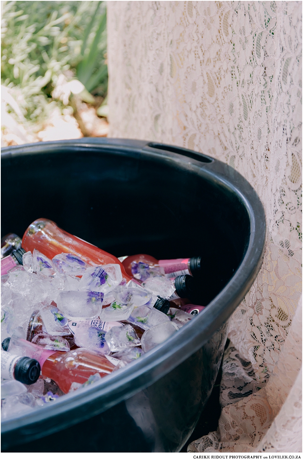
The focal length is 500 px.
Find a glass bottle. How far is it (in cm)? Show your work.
Pixel: (63, 363)
Edge pixels: (8, 349), (109, 373)
Apparent size = √((109 − 8)² + (373 − 349)²) = 104 px
Physical size ≈ 14.1 cm
Depth = focal length × physical size / apparent size = 500 × 14.1 / 104 = 67.8 cm
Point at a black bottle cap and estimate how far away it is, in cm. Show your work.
Pixel: (27, 370)
Edge pixels: (26, 356), (28, 384)
Apparent size = √((28 − 26)² + (384 − 356)²) = 28 px
Physical size ≈ 3.4 cm
Depth = focal length × physical size / apparent size = 500 × 3.4 / 28 = 60.7 cm
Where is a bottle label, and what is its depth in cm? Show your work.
Pixel: (91, 323)
Edge pixels: (68, 325), (121, 323)
Apparent size = √((121 − 68)² + (325 − 323)²) = 53 px
Physical size ≈ 7.7 cm
Depth = focal length × physical size / apparent size = 500 × 7.7 / 53 = 72.6 cm
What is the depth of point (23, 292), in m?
0.76
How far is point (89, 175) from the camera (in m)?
0.92
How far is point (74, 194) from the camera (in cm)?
93.9
